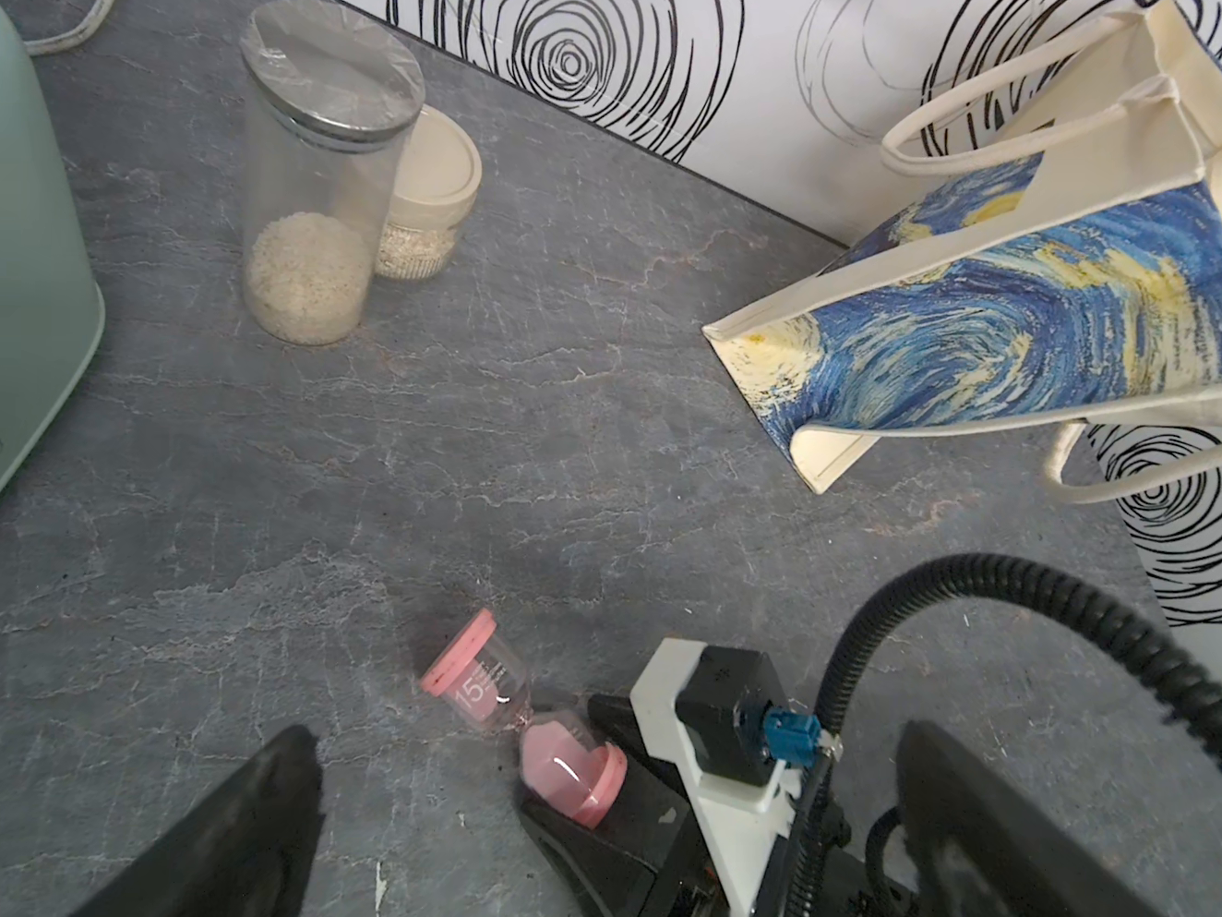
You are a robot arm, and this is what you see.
Q1. the tall jar located at (338, 92), width
A1. 2.5 in

Q2. Depth-wise, the tall jar located at (338, 92) or the canvas bag: which comes first?
A2. the tall jar

Q3. What is the true length of the tall jar located at (338, 92), not its size in pixels?
A3. 6.3 in

